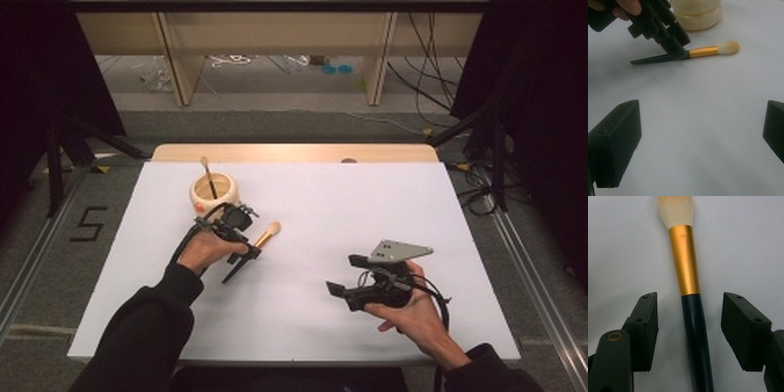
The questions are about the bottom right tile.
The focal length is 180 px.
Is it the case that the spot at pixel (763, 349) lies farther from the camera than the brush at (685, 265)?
no
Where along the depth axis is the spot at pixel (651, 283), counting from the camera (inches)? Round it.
roughly 5 in
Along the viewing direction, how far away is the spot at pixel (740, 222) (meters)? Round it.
roughly 0.13 m
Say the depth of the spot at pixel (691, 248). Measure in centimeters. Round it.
roughly 11 cm
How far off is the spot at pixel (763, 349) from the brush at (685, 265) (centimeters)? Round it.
roughly 6 cm
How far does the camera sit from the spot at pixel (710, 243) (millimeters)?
roughly 128 mm
